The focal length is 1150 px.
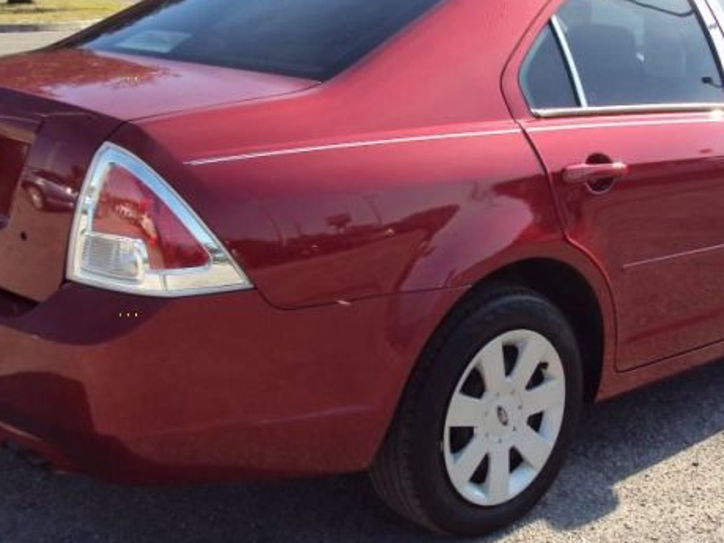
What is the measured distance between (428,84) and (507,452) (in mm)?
1057

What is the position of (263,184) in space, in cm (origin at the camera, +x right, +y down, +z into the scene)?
(-23, -20, 267)

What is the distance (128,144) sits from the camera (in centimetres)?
264

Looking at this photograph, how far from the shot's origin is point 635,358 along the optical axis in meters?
3.59

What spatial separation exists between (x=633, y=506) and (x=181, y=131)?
181 centimetres

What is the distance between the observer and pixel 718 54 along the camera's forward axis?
392 centimetres

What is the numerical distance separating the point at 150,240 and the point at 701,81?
6.95 feet

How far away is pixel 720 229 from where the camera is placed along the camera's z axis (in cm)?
369

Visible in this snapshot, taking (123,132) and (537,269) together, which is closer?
(123,132)

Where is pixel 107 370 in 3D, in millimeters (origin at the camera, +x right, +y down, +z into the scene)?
(-565, 220, 2608)

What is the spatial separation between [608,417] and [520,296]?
122 cm

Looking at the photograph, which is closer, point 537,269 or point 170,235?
point 170,235

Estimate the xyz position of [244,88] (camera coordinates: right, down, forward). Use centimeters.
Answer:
(-30, -47, 298)

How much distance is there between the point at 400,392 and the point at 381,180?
553 mm

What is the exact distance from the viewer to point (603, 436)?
4.00m

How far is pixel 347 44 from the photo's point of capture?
321 centimetres

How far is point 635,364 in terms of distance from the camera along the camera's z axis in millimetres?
3606

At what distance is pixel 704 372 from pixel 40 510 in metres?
2.63

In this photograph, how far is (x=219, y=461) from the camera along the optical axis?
9.11ft

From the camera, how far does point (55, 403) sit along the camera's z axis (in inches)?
106

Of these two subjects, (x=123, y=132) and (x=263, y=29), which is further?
(x=263, y=29)
